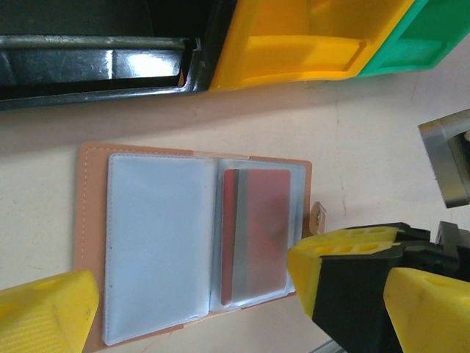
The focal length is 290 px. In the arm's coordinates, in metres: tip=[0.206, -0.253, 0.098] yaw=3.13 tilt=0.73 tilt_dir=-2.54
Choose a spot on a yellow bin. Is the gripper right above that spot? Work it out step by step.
Yellow bin: pixel (281, 40)
Going straight down, the gripper lands at: (156, 236)
Offset right in the image ≈ 0.051 m
Offset up in the image ≈ 0.100 m
Image right, in the arm's axes = (cos(yaw), sin(yaw)) = (cos(3.13), sin(3.13)) = (-1.000, 0.012)
Image up, in the arm's axes = (-sin(yaw), cos(yaw)) = (-0.012, -1.000)
Move = offset right × image right + offset up × image up = 0.051 × (-1.000, 0.012) + 0.100 × (-0.012, -1.000) = (-0.052, -0.099) m
Target = tip + move = (0.206, -0.253) + (-0.052, -0.099) = (0.154, -0.352) m
Length of the move = √((-0.052)² + (-0.099)²) = 0.112 m
Lined up (within 0.02 m)? 0.112 ≥ 0.02, so no
